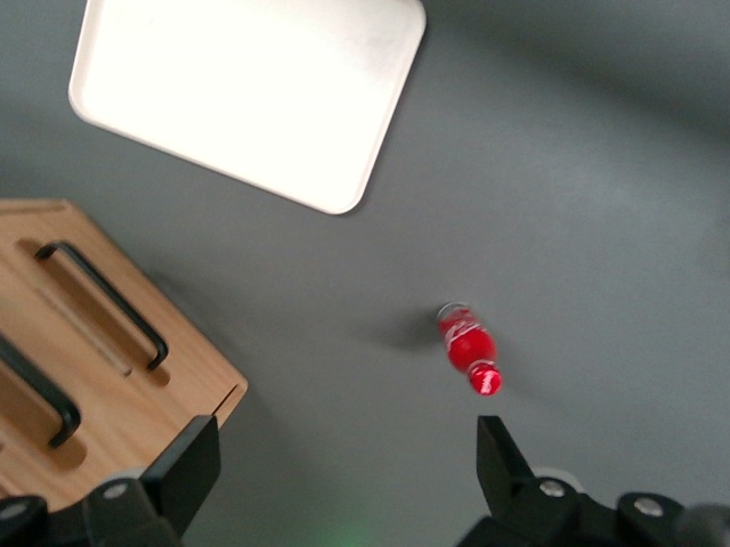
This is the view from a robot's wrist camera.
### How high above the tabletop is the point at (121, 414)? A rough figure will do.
210 mm

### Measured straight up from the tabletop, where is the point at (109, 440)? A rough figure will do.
242 mm

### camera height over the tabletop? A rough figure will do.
569 mm

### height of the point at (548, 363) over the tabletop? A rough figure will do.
0 mm

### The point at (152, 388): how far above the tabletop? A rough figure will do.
153 mm

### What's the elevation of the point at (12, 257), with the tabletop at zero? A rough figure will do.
157 mm

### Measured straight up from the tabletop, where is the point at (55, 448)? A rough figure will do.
283 mm

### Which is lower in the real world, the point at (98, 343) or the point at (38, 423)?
the point at (98, 343)

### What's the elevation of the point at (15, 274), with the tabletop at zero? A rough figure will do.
172 mm

